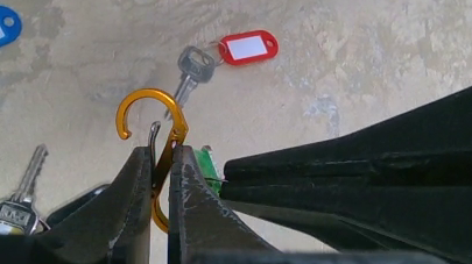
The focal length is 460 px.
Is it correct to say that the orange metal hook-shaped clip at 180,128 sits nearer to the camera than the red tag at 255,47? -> yes
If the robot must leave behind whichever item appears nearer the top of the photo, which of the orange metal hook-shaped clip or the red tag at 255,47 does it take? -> the orange metal hook-shaped clip
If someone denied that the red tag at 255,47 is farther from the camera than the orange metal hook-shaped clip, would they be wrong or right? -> wrong
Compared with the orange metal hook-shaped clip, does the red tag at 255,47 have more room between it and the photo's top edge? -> no
